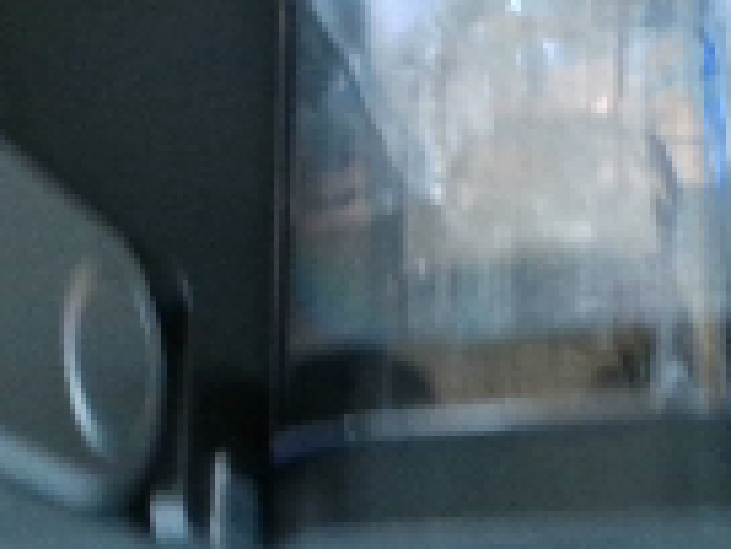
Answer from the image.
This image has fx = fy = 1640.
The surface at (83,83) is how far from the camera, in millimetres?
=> Its depth is about 194 mm.
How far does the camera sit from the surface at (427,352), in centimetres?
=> About 22.6 cm.
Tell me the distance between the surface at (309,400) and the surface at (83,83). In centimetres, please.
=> I get 6.0 cm.
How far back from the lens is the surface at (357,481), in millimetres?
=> Roughly 223 mm from the viewpoint.
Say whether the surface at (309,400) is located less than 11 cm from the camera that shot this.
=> No.
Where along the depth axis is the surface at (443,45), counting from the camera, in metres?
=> Depth: 0.247 m.
